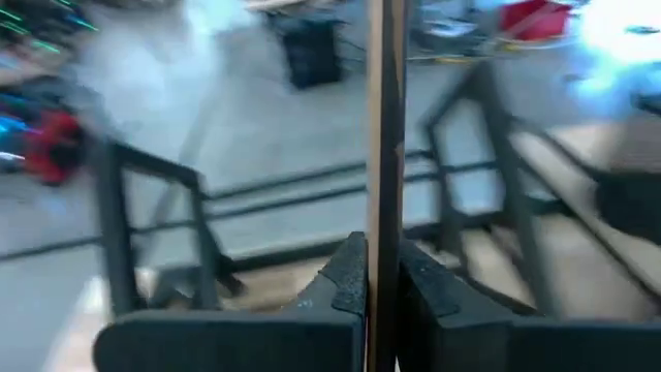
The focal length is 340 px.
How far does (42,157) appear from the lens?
7.758ft

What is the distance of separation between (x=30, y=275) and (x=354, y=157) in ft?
6.483

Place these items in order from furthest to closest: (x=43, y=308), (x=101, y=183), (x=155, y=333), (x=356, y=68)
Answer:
(x=356, y=68), (x=43, y=308), (x=101, y=183), (x=155, y=333)

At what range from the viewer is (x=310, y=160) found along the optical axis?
7.319ft

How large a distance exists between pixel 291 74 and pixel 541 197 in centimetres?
288.6

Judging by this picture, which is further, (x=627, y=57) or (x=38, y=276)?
(x=627, y=57)

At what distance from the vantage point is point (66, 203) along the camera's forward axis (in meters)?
2.335

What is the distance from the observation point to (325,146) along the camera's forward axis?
7.653 ft

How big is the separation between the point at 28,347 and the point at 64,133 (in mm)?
1654

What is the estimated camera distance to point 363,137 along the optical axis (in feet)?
7.676

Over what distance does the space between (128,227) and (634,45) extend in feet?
12.457

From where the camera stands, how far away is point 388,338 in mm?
77

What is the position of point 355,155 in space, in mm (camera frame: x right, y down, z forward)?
(145, -222, 2197)

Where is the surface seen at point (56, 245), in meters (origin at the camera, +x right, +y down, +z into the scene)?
(-1.677, 0.339, 1.996)

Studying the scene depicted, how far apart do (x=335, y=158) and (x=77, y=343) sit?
184.9cm

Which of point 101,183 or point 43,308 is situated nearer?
point 101,183

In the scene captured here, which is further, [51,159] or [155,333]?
[51,159]

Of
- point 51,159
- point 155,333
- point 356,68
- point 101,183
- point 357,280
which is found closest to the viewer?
point 155,333

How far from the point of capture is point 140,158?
268 mm

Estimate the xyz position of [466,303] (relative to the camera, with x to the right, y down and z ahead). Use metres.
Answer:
(0.024, 0.021, 0.061)

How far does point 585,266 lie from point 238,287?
1.386ft

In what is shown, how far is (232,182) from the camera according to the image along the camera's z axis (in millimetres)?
2188

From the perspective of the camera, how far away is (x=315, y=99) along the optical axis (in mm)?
2927
